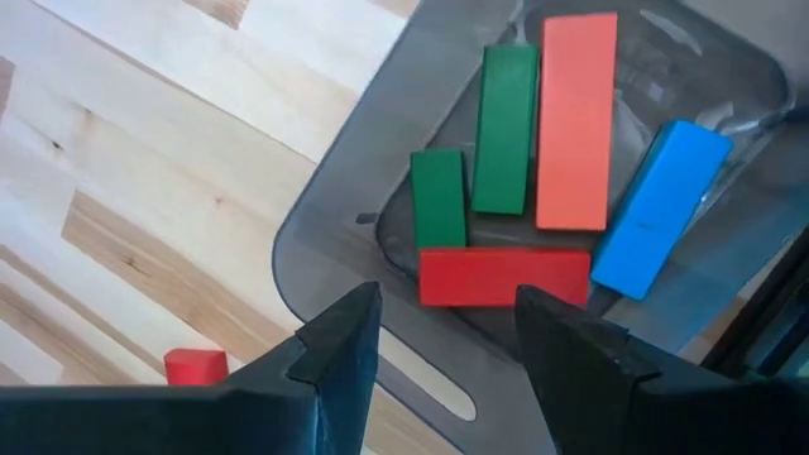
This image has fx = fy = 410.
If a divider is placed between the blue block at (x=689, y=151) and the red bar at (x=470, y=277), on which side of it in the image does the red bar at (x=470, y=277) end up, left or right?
left
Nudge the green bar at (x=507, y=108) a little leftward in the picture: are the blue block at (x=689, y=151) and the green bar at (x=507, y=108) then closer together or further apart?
further apart
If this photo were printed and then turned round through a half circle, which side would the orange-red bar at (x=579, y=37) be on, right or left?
left
